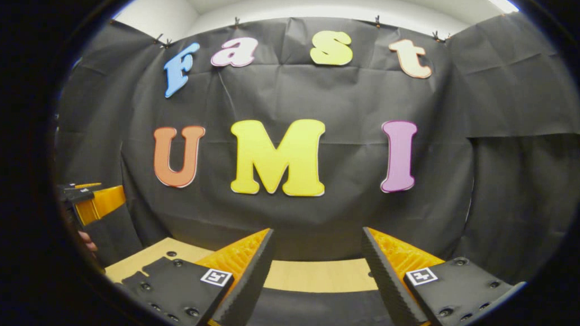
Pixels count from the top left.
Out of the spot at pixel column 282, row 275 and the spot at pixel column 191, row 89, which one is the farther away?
spot at pixel column 191, row 89

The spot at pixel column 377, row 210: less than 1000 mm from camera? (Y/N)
Y

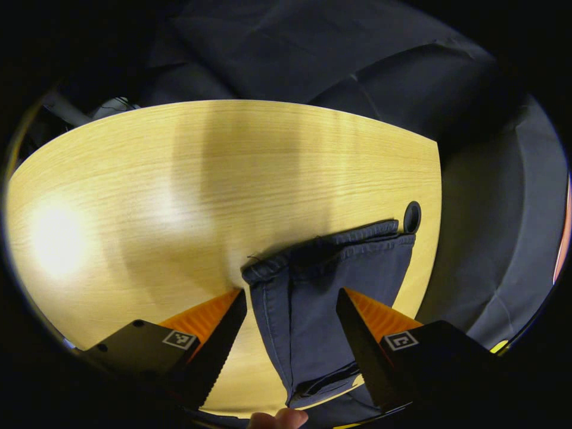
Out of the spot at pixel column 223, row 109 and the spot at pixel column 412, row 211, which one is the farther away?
spot at pixel column 412, row 211

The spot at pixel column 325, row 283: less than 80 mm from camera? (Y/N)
N

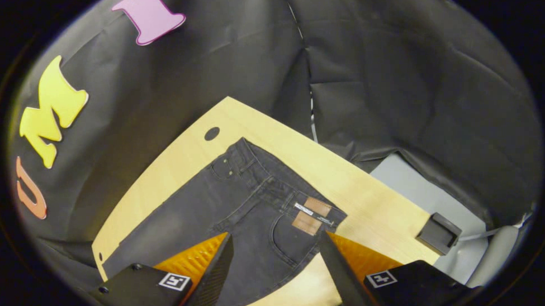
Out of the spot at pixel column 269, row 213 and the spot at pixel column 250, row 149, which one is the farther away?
spot at pixel column 250, row 149

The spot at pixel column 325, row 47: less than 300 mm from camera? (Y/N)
N

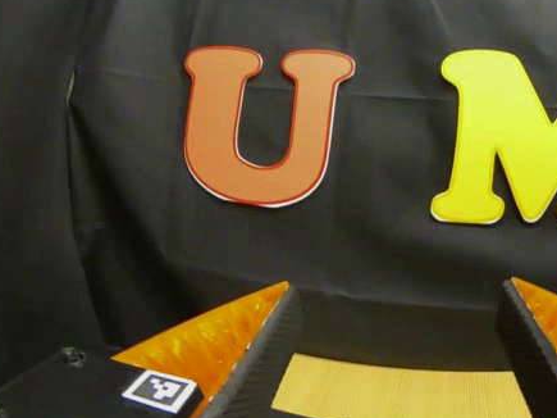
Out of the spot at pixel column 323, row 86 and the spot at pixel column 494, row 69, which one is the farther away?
spot at pixel column 323, row 86

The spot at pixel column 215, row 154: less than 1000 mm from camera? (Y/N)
Y

